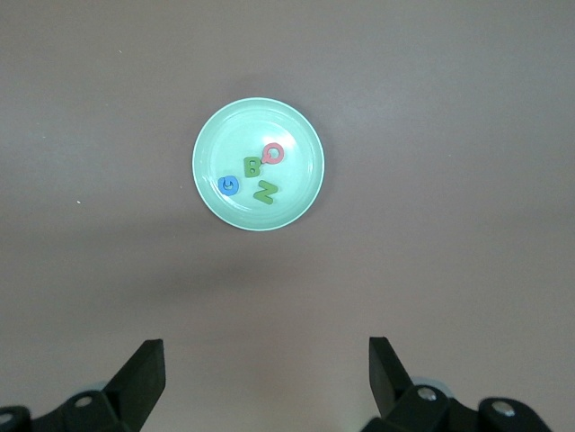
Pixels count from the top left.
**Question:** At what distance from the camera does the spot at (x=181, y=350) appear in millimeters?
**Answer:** 592 mm.

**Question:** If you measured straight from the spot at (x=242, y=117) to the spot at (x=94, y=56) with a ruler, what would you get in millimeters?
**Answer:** 240 mm.

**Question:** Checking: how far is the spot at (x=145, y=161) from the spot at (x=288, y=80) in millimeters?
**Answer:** 256 mm.

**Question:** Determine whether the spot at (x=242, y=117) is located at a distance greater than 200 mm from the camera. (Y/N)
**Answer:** Y.

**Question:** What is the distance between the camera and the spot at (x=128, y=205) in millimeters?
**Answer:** 554 mm.

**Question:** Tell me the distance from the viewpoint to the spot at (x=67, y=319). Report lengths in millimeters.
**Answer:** 583 mm.

